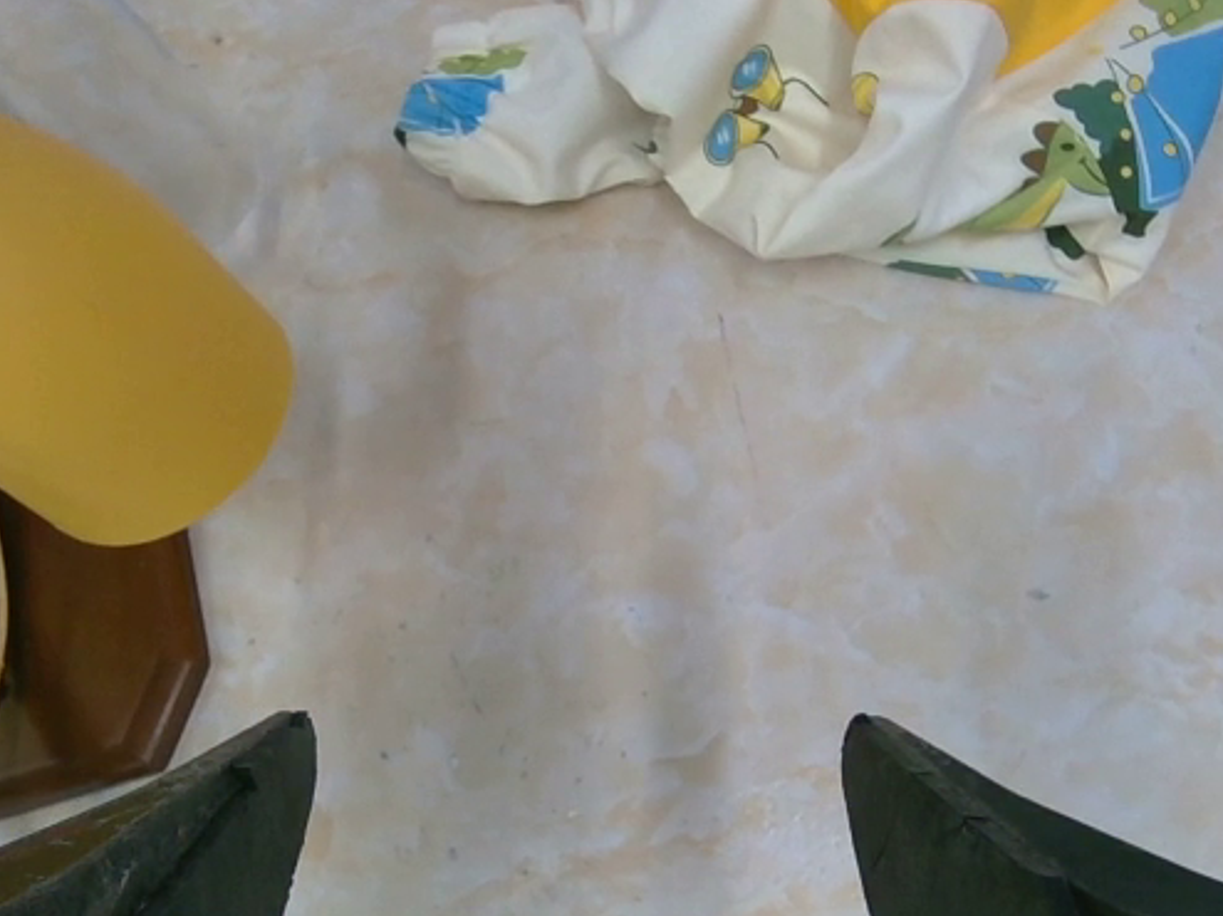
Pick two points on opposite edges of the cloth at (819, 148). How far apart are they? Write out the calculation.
Physical size: about 28.0 cm
Endpoints: (407, 148), (1201, 148)
Apparent size = 1201 - 407 = 794 px
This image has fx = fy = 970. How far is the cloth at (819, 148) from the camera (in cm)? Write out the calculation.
Distance from the camera = focal length * physical size / apparent size = 970 * 28.0 / 794 = 34.2 cm
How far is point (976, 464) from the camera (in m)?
0.345
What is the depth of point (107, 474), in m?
0.234
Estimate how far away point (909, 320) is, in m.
0.358
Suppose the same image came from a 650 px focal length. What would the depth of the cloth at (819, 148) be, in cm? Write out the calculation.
Distance from the camera = focal length * physical size / apparent size = 650 * 28.0 / 794 = 22.9 cm
